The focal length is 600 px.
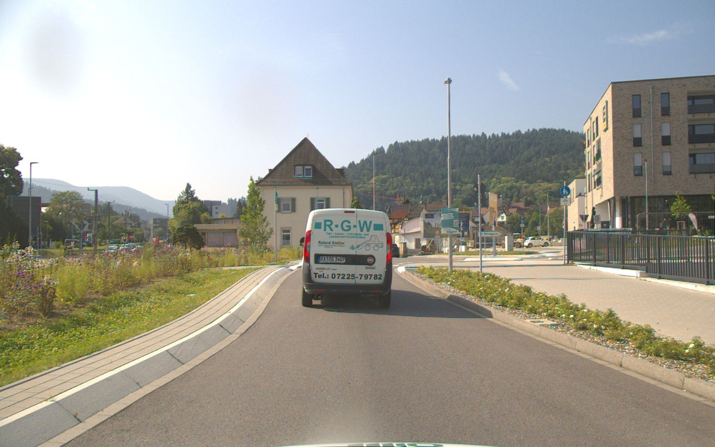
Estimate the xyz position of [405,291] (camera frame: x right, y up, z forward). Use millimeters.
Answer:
(1030, -1663, 14687)

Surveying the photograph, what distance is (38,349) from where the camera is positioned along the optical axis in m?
7.44

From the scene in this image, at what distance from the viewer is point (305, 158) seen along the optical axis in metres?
76.0

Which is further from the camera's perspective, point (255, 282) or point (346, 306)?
point (255, 282)

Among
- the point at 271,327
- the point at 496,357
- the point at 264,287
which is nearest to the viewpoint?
the point at 496,357

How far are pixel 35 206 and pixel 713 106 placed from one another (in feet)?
244

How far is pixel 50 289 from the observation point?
32.3 feet

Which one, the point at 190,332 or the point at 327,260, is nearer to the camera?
the point at 190,332

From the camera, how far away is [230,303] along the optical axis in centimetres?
1048

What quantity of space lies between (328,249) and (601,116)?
71.1 meters

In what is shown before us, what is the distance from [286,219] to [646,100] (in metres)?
43.2

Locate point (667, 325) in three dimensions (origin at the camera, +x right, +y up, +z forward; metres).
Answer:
(4.87, -1.61, 9.64)

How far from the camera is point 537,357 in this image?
721 cm

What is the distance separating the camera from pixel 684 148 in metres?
65.0

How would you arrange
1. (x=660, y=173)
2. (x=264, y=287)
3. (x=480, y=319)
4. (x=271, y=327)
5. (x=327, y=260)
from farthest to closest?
1. (x=660, y=173)
2. (x=264, y=287)
3. (x=327, y=260)
4. (x=480, y=319)
5. (x=271, y=327)

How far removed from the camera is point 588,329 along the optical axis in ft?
29.0

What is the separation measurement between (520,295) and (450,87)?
10354 millimetres

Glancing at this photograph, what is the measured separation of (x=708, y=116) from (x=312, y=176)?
4491 centimetres

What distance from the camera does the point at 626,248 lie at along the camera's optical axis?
64.5ft

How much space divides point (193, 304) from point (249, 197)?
3972cm

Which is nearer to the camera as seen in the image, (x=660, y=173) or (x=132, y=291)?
(x=132, y=291)

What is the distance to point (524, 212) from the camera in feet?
197

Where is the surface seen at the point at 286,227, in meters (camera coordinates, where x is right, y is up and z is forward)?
(-9.51, -0.87, 73.94)
